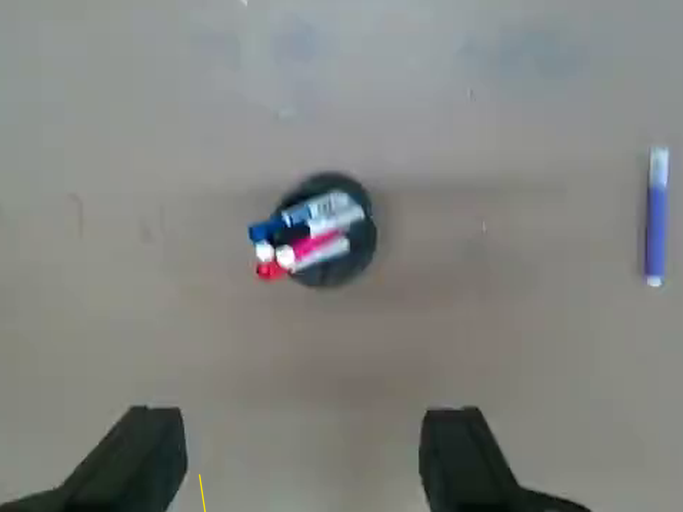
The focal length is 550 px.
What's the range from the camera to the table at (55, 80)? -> 52.9 cm.
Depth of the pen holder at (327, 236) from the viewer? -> 47.9 cm.
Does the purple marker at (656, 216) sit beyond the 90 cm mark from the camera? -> No.
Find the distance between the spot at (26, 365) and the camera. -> 61.7 cm.
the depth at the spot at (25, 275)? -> 58.7 cm.
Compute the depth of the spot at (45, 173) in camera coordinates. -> 55.4 cm.
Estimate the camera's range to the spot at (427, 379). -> 59.7 cm.
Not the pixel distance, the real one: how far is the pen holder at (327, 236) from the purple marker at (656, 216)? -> 32.3 cm.
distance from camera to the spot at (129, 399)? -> 62.2 cm.
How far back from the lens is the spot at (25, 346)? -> 61.0 cm.
